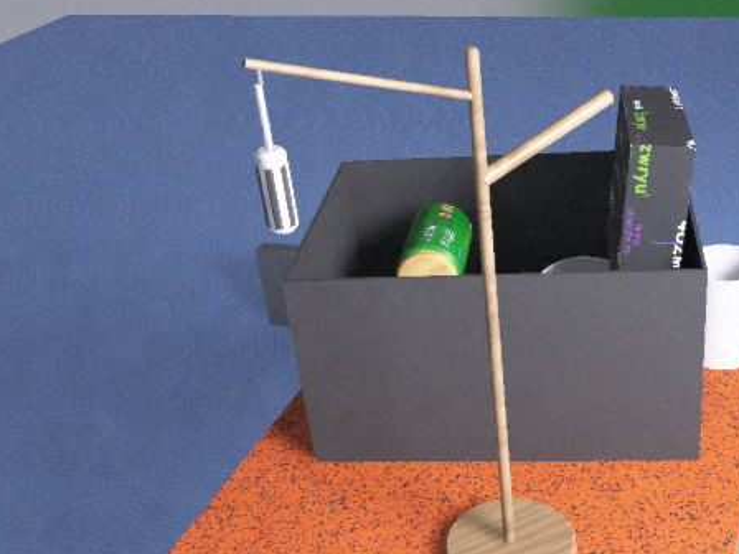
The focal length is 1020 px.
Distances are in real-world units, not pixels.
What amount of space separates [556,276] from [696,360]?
0.531 ft

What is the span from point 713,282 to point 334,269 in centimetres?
42.5

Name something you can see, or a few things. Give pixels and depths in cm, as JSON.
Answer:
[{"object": "jar", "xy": [436, 243], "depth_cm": 109.4}, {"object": "mug", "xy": [736, 307], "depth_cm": 110.3}, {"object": "screwdriver", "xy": [274, 177], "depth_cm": 67.4}, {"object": "box", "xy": [649, 180], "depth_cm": 92.8}]

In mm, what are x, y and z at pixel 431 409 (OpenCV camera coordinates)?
(63, 135, 1036)

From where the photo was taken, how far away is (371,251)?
4.259 feet

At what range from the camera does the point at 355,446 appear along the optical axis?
3.526 feet

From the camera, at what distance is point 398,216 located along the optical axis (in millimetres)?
1268

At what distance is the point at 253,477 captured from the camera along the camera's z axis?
3.565ft

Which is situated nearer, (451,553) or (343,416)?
(451,553)

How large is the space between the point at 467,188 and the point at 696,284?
0.382 metres

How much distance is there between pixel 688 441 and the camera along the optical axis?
1.001 metres

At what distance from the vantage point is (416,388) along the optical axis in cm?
102.6

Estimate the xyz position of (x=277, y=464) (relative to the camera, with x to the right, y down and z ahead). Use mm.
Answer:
(-97, 200, 1101)

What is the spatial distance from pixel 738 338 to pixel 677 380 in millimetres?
196

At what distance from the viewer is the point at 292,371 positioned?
279.9cm

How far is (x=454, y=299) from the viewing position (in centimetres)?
96.8

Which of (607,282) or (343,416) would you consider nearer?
(607,282)
